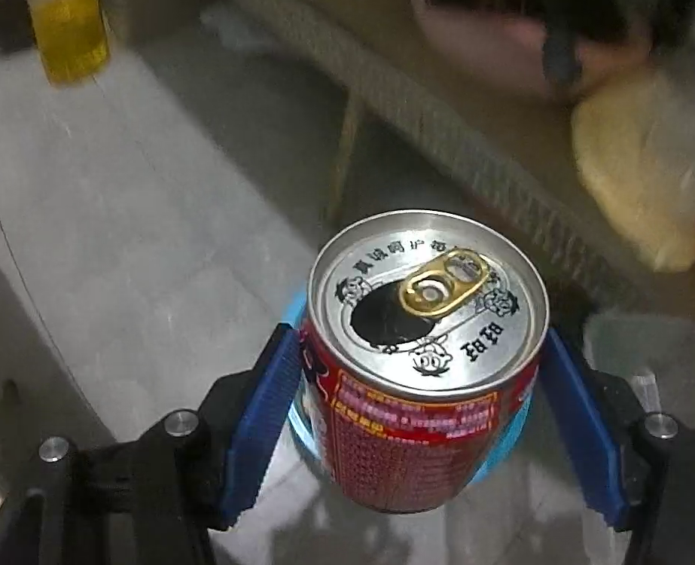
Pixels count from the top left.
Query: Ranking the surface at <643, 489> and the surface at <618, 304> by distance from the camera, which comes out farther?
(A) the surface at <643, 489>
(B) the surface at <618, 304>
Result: (B) the surface at <618, 304>
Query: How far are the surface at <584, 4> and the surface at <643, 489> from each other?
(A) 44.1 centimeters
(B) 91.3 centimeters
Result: (A) 44.1 centimeters
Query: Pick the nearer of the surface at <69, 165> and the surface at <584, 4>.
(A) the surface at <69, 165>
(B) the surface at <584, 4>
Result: (B) the surface at <584, 4>
